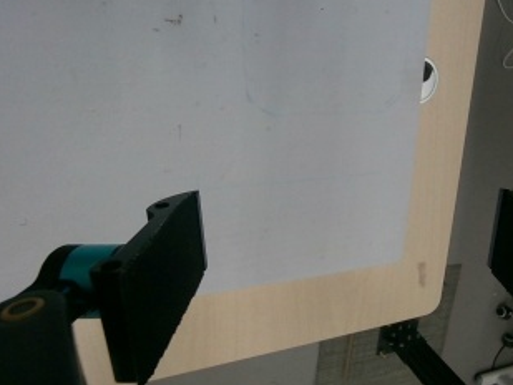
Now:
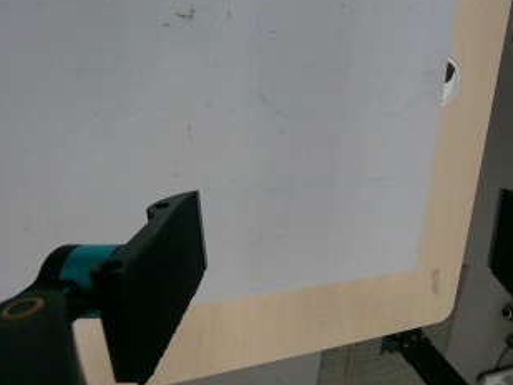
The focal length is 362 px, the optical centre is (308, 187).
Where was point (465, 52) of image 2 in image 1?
[442, 52]
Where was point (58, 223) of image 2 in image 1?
[55, 219]
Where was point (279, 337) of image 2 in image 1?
[271, 330]
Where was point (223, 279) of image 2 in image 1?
[214, 272]
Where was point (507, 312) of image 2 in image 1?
[501, 311]
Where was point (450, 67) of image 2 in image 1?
[428, 66]
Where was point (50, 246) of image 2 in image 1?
[49, 243]
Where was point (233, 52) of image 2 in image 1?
[219, 54]
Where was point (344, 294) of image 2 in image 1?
[333, 287]
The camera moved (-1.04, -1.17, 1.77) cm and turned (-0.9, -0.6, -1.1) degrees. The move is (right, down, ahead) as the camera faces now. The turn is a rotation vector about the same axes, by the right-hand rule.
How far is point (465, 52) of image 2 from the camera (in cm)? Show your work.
In image 1: (442, 52)
Lens distortion: small
Without the rotation = (442, 52) rotated by (0.9, 0.6, 1.1) degrees = (450, 48)
Shift in x = 450 - 465 = -15 px
Pixels from centre = 450 - 308 = 142 px
Depth = (focal length · move right - pixels from centre · move ahead) / shift = (362 · (-1.04) - 142 · 1.77) / (-15) = (-376.48 - 251.34) / (-15) = -627.82 / (-15) = 41.9 cm
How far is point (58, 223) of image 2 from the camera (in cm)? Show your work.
In image 1: (55, 219)
Lens distortion: small
Without the rotation = (55, 219) rotated by (0.9, 0.6, 1.1) degrees = (60, 208)
Shift in y = 208 - 223 = -15 px
Pixels from centre = 208 - 187 = 21 px
Depth = (focal length · move down - pixels from centre · move ahead) / shift = (362 · (-1.17) - 21 · 1.77) / (-15) = (-423.54 - 37.17) / (-15) = -460.71 / (-15) = 30.7 cm
